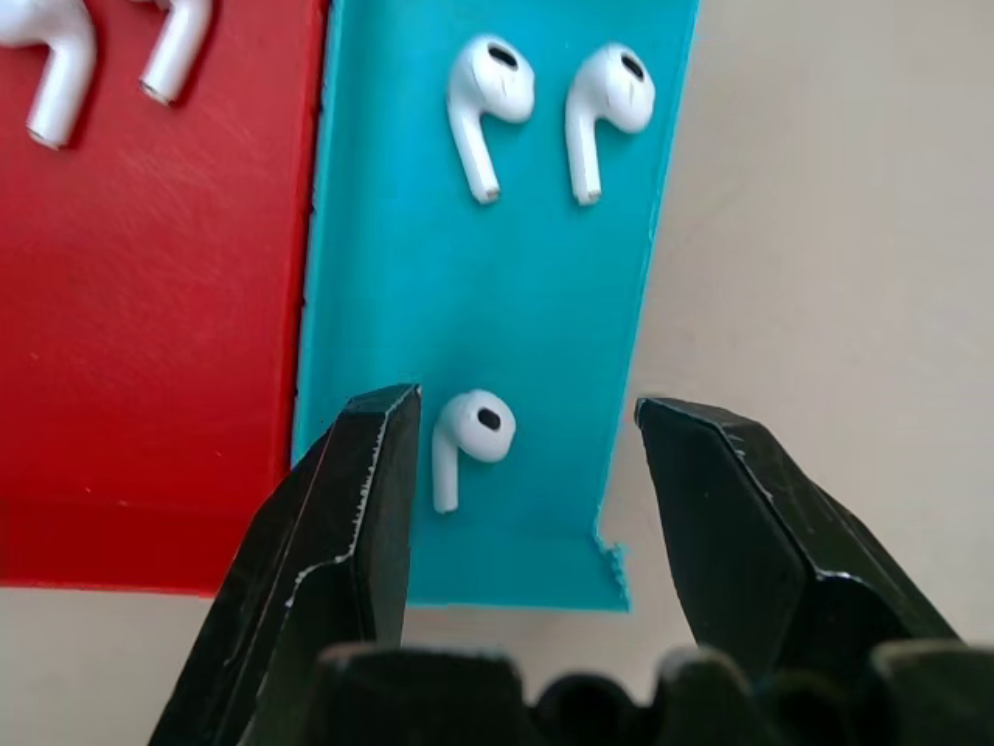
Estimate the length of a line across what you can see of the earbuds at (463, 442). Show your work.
Real span ≈ 2.4 cm
Opposite edges: (434, 475), (502, 401)
Apparent span = √((502 - 434)² + (475 - 401)²) = 100 px
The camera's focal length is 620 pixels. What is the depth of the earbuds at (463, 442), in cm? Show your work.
Depth = focal length × real span / apparent span = 620 × 2.4 / 100 = 14.9 cm
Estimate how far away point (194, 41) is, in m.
0.118
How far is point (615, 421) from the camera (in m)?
0.152
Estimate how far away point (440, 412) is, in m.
0.144
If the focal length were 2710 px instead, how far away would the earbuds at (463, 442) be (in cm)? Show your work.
Depth = focal length × real span / apparent span = 2710 × 2.4 / 100 = 65.0 cm
